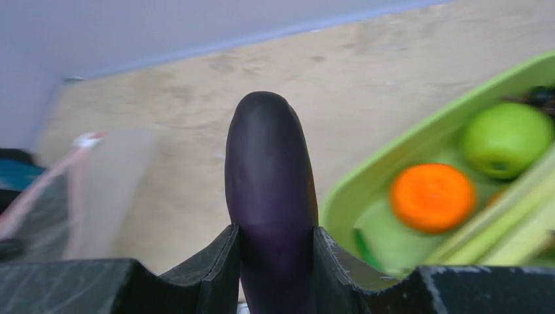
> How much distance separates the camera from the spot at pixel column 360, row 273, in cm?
7.9 centimetres
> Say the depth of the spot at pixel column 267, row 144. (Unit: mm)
136 millimetres
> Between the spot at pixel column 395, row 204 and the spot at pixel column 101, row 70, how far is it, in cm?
75.6 centimetres
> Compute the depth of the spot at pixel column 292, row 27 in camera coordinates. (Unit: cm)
53.6 centimetres
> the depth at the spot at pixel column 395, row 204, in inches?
12.4 inches
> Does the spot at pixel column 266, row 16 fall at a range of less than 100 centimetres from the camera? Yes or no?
yes
